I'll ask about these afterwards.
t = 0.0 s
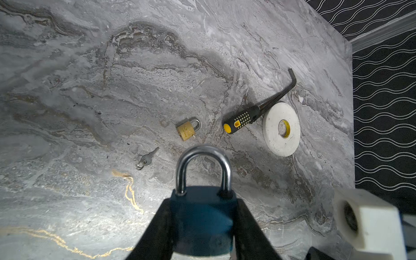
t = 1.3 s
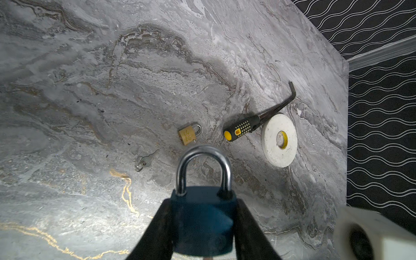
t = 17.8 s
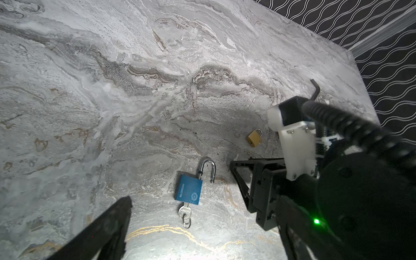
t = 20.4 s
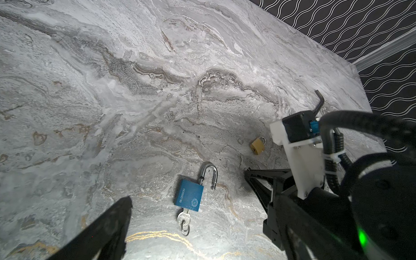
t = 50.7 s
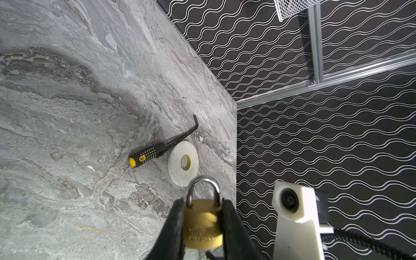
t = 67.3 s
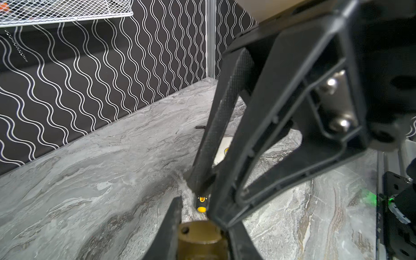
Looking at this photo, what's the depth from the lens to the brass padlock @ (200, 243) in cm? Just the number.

7

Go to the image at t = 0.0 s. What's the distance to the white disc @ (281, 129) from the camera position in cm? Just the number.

36

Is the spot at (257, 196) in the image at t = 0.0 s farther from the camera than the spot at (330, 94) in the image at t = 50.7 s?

no

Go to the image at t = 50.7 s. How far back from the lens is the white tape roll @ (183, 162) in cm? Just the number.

44

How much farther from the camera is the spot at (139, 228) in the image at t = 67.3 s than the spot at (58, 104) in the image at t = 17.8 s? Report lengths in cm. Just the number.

9

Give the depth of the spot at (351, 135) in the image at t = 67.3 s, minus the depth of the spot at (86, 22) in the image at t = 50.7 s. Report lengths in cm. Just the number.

-21

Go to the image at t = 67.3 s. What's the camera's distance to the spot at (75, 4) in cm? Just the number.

29

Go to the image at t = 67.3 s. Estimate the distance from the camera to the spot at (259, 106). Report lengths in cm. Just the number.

6

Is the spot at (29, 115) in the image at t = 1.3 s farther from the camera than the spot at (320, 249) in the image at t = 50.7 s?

yes

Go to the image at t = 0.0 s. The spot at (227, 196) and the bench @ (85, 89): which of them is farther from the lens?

bench @ (85, 89)

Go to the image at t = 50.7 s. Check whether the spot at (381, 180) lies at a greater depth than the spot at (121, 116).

yes

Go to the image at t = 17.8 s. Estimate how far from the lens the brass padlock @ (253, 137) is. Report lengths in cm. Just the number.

32

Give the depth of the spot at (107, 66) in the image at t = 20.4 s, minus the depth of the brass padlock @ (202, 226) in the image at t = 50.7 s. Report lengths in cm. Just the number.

16

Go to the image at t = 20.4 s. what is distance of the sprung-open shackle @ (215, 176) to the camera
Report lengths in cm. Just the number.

26

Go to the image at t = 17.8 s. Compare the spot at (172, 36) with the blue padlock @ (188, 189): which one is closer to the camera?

blue padlock @ (188, 189)

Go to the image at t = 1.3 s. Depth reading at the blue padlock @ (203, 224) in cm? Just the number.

8

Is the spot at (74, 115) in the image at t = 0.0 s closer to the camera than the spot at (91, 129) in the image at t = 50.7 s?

yes

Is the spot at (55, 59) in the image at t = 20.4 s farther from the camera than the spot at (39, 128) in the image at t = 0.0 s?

yes

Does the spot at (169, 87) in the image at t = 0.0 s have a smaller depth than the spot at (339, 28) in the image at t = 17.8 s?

yes

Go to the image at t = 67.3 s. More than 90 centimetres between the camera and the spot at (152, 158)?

no

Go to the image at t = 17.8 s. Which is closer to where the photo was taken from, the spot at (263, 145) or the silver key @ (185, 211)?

silver key @ (185, 211)

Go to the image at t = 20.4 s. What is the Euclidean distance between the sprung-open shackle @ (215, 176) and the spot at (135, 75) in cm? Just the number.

21

